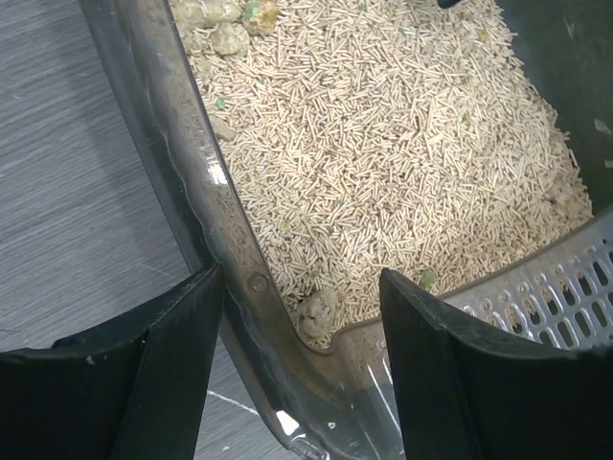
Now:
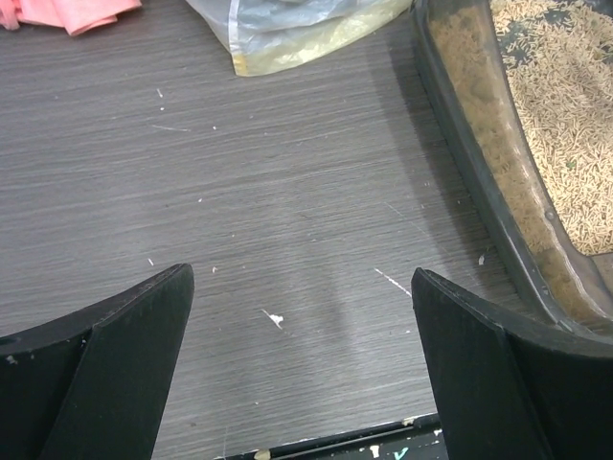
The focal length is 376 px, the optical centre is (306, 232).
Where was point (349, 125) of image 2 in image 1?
[38, 142]
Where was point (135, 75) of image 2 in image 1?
out of view
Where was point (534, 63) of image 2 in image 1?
out of view
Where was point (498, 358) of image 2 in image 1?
on the gripper
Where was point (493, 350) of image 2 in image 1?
on the gripper
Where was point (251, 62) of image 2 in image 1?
out of view
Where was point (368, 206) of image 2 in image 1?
[112, 279]
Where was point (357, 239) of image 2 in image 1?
hidden
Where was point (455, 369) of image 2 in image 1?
on the gripper
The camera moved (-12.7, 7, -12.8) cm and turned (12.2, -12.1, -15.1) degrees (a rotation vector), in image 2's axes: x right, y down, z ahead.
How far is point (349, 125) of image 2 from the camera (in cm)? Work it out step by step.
In image 1: (38, 142)
Lens distortion: small
Without the rotation = (38, 142) rotated by (-12.2, 12.1, 15.1) degrees = (168, 181)
Shift in x = 168 − 349 = -181 px
Pixels from centre = 168 − 306 = -138 px
Depth = (focal length × move right − pixels from centre × move ahead) / shift = (376 × (-12.7) − (-138) × (-12.8)) / (-181) = (-4775.2 − 1766.4) / (-181) = -6541.6 / (-181) = 36.1 cm
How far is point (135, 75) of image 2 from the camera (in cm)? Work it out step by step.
In image 1: out of view, so can't triangulate
Estimated depth ≈ 36.6 cm
